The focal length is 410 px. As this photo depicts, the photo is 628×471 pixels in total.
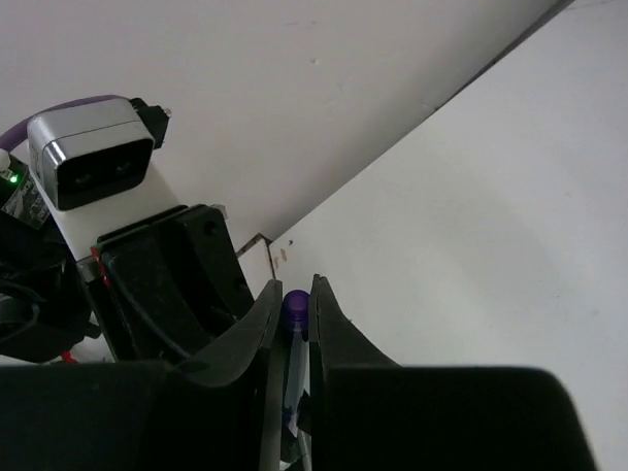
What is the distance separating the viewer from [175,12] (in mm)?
491

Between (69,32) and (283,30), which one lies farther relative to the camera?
(283,30)

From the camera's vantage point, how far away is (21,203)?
0.226 m

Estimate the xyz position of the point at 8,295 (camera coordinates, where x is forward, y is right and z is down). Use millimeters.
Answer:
(265, -200, 39)

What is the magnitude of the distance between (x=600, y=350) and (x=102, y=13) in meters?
0.622

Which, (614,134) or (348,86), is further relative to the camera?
(348,86)

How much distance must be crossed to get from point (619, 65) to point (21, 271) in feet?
1.975

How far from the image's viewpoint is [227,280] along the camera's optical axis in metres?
0.208

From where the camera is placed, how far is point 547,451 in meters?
0.029

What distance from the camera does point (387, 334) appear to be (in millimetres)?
493

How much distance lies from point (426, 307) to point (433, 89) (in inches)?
14.78

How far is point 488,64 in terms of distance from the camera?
0.645m

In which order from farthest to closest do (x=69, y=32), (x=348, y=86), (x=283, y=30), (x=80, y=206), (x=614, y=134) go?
(x=348, y=86), (x=283, y=30), (x=69, y=32), (x=614, y=134), (x=80, y=206)

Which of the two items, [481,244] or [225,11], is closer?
[481,244]

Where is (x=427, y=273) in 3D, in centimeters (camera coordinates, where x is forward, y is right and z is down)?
(49.5, 13.8, 4.6)

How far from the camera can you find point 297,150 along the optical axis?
0.667 meters

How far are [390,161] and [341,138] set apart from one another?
9.6cm

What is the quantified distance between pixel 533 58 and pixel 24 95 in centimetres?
65.8

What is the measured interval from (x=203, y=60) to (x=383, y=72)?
264mm

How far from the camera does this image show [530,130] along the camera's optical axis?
0.491 m

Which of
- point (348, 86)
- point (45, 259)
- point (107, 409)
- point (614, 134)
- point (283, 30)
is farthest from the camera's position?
point (348, 86)

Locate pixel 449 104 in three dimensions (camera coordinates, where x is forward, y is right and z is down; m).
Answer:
(0.604, 0.202, -0.195)

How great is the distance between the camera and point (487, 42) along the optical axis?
62.7 cm
